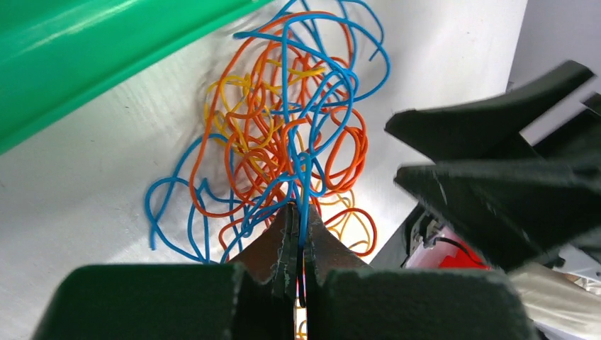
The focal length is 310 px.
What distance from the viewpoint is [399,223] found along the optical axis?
14.96 inches

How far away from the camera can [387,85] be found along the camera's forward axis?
0.245 metres

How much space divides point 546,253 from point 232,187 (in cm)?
16.4

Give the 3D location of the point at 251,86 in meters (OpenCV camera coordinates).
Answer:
(-0.024, -0.042, 0.147)

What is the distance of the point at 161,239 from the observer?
144 mm

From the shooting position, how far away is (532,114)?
186 millimetres

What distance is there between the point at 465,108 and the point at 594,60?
0.450m

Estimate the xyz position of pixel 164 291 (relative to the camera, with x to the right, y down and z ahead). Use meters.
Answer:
(-0.014, 0.012, 0.030)

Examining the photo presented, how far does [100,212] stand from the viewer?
12.0cm

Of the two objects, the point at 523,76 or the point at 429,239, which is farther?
the point at 523,76

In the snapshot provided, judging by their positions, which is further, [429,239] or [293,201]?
[429,239]

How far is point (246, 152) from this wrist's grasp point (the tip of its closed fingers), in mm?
38

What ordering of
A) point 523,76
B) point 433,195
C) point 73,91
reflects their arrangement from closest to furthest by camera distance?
point 73,91 → point 433,195 → point 523,76

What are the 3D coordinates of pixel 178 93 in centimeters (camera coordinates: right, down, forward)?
(-5.2, -3.3, 12.6)

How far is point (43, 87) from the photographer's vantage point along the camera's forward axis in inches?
2.61

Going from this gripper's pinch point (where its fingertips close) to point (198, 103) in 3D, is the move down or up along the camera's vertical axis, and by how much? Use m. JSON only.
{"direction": "up", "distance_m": 0.050}

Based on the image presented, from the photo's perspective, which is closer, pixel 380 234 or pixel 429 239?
pixel 380 234

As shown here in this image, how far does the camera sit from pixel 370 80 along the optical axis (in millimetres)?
225

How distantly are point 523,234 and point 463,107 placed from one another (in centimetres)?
9.0

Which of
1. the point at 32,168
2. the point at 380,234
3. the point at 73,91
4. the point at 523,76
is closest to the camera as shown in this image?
the point at 73,91

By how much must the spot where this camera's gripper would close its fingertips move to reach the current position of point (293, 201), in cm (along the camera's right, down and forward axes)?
(-0.3, -0.6, -1.0)

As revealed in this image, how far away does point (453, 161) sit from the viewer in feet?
0.723

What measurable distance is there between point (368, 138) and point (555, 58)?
46.3cm

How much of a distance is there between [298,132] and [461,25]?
246 millimetres

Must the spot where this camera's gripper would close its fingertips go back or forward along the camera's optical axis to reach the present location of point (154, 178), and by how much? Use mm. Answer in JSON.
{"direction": "back", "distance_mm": 18}

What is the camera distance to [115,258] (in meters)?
0.131

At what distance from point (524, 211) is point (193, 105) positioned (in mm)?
171
